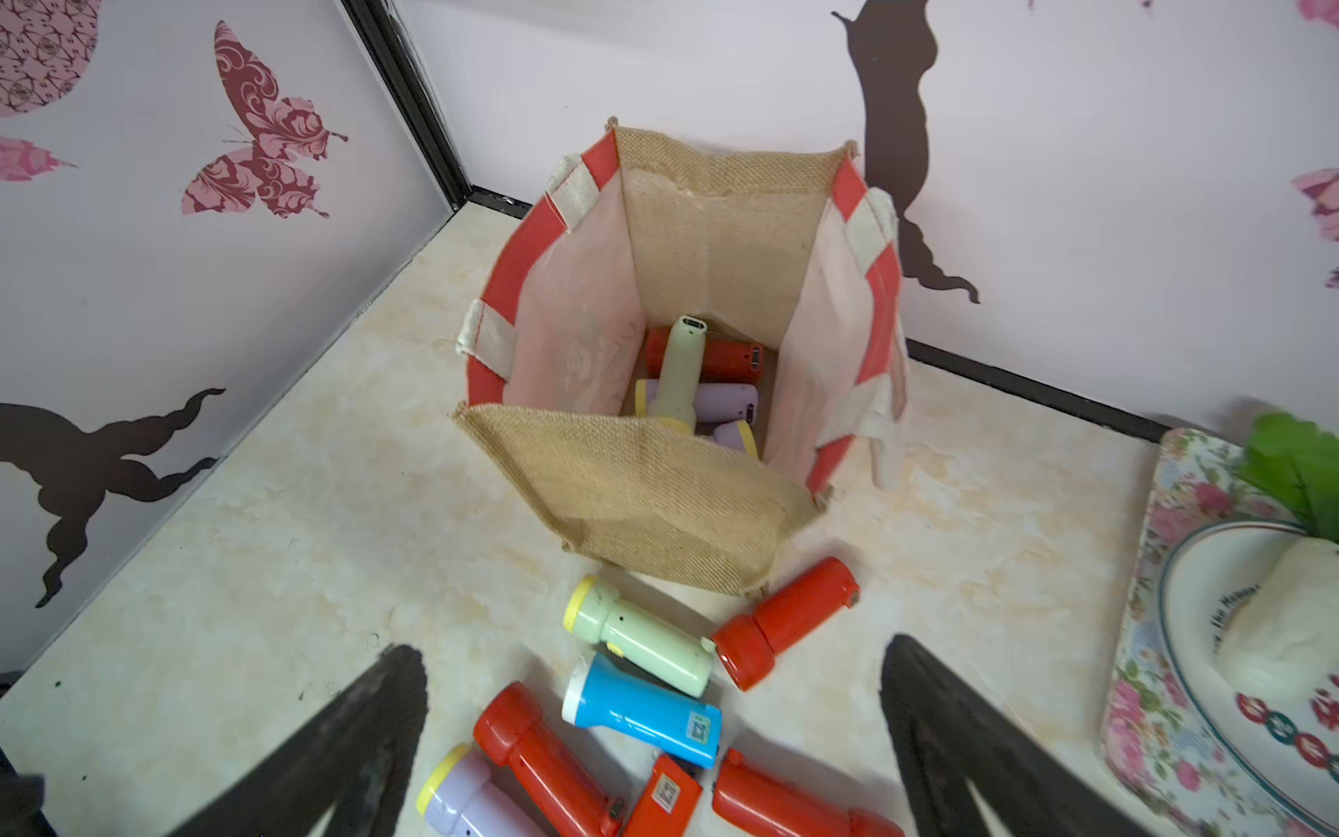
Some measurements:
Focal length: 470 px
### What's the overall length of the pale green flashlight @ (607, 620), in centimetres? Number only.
12.0

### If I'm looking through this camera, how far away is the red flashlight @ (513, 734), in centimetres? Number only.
34.2

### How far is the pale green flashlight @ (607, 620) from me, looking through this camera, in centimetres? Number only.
37.3

